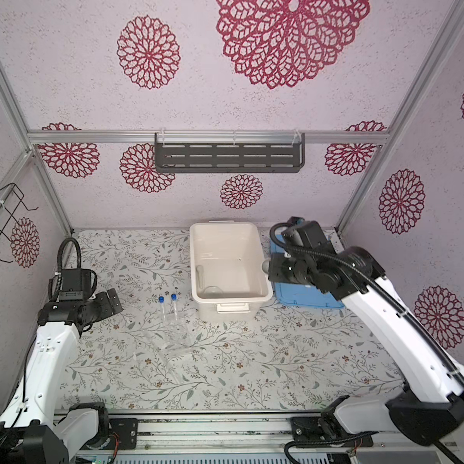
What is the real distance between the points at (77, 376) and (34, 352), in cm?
42.2
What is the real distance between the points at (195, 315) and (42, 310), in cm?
52.7
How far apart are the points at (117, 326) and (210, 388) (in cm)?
35.7
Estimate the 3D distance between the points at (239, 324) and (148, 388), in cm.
35.0
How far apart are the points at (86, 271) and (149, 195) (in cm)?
58.5
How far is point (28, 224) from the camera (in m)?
0.99
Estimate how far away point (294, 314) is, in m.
0.98
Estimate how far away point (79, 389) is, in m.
0.83
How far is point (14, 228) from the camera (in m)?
0.92
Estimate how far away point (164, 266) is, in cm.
112.0
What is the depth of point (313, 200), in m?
1.18
